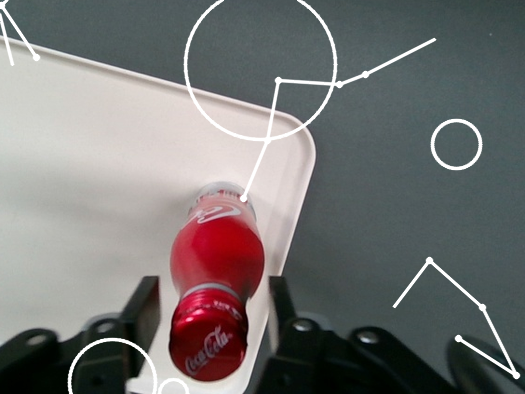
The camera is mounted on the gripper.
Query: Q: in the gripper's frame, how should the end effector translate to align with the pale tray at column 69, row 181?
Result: 123 mm to the left, 27 mm up
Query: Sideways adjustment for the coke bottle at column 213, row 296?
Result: 3 mm to the right
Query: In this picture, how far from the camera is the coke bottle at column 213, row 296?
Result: 136 mm
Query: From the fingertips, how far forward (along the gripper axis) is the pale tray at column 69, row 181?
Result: 139 mm
